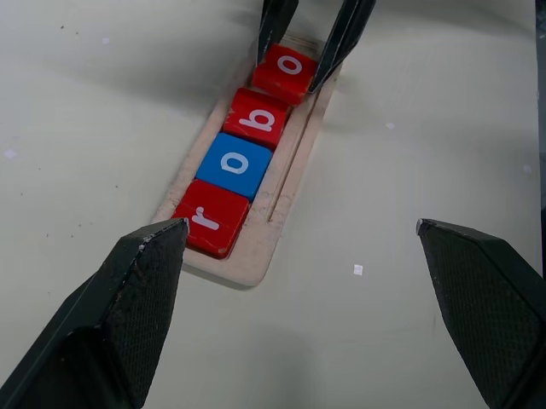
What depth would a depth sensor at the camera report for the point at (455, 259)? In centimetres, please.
8 cm.
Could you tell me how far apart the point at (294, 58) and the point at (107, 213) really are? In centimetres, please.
13 cm.
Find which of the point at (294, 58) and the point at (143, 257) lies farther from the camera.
The point at (294, 58).
